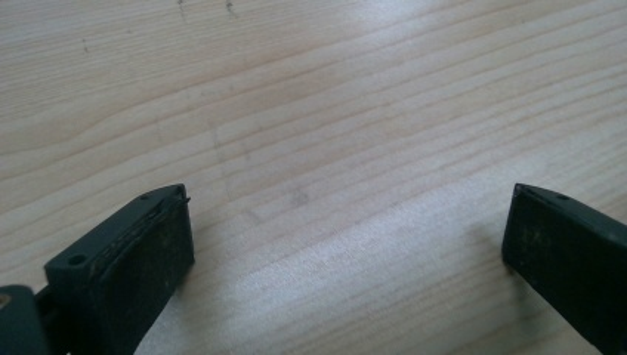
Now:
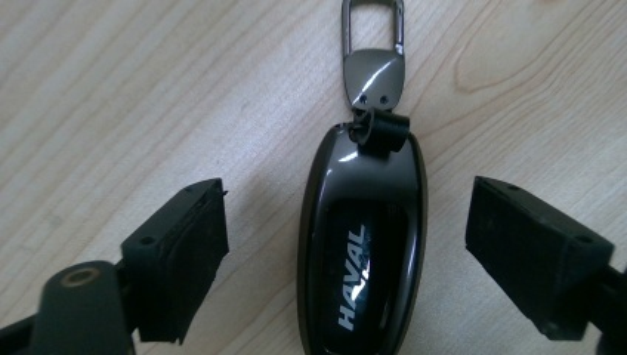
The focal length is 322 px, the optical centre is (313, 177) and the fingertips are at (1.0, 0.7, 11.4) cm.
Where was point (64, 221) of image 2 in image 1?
[311, 201]
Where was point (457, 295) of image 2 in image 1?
out of view
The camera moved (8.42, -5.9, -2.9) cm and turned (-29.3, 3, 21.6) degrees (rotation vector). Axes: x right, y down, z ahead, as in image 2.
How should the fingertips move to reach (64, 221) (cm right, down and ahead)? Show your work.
In image 1: (311, 201)
Lens distortion: small
Without the rotation = (311, 201) rotated by (29.3, -3, -21.6) degrees = (270, 33)
Disparity in x = 270 − 64 = 206 px
Pixels from centre = 270 − 313 = -43 px
Depth = (focal length × move right − pixels from centre × move ahead) / disparity = (322 × 8.42 − (-43) × (-2.9)) / 206 = (2711.24 − 124.7) / 206 = 2586.54 / 206 = 12.6 cm
Right of the camera = (x − centre x) × depth / focal length = (64 − 313) × 12.6 / 322 = -9.7 cm
Down from the camera = (y − centre y) × depth / focal length = (221 − 177) × 12.6 / 322 = 1.7 cm
From the fingertips = (right, down, depth) − fingertips = (-9.7, 1.7, 12.6) − (1.0, 0.7, 11.4) = (-10.7, 1.0, 1.2) cm
Between the fingers? no
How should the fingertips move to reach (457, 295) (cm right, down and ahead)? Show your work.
In image 1: out of view, so can't triangulate
Depth ≈ 12.1 cm
Right of the camera = (x − centre x) × depth / focal length = (457 − 313) × 12.1 / 322 = 5.4 cm
Down from the camera = (y − centre y) × depth / focal length = (295 − 177) × 12.1 / 322 = 4.4 cm
From the fingertips = (right, down, depth) − fingertips = (5.4, 4.4, 12.1) − (1.0, 0.7, 11.4) = (4.4, 3.7, 0.7) cm
Between the fingers? no
